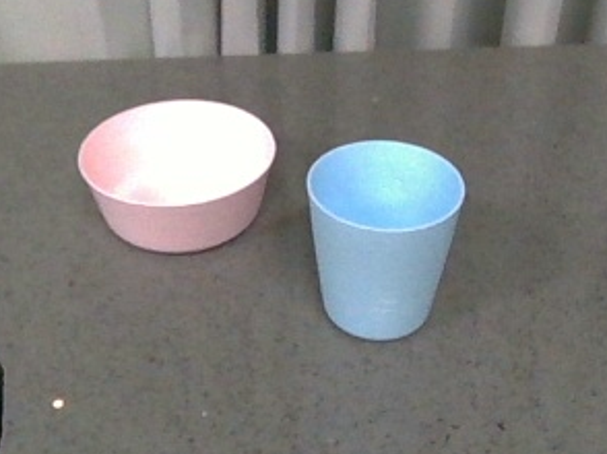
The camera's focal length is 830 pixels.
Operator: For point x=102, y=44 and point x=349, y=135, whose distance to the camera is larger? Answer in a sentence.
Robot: Of the pair point x=102, y=44 and point x=349, y=135, the one farther out is point x=102, y=44.
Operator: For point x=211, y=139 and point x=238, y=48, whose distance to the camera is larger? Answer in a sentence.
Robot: Of the pair point x=211, y=139 and point x=238, y=48, the one farther out is point x=238, y=48.
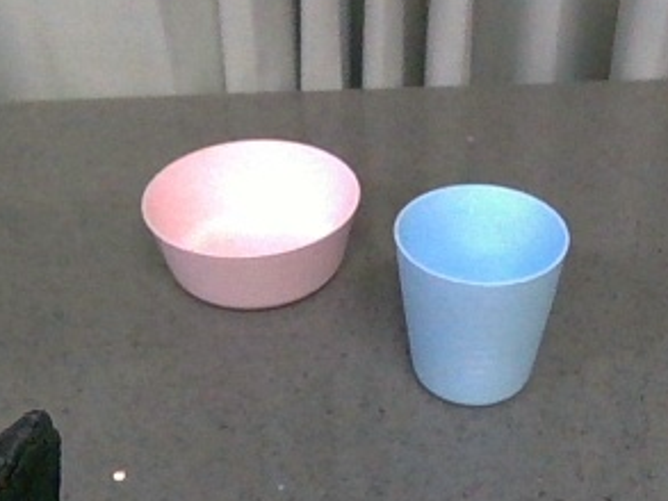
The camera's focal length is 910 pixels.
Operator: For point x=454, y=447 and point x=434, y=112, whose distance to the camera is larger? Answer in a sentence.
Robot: Of the pair point x=454, y=447 and point x=434, y=112, the one farther out is point x=434, y=112.
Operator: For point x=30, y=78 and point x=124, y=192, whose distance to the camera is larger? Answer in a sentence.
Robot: Of the pair point x=30, y=78 and point x=124, y=192, the one farther out is point x=30, y=78.
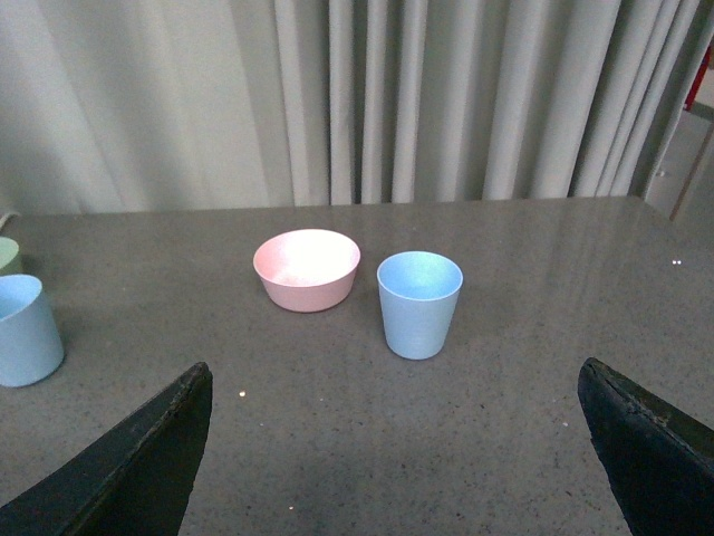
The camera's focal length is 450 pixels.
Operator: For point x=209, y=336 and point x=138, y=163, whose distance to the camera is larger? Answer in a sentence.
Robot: Of the pair point x=209, y=336 and point x=138, y=163, the one farther out is point x=138, y=163.
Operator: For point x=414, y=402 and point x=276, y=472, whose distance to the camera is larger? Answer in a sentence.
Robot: Of the pair point x=414, y=402 and point x=276, y=472, the one farther out is point x=414, y=402.
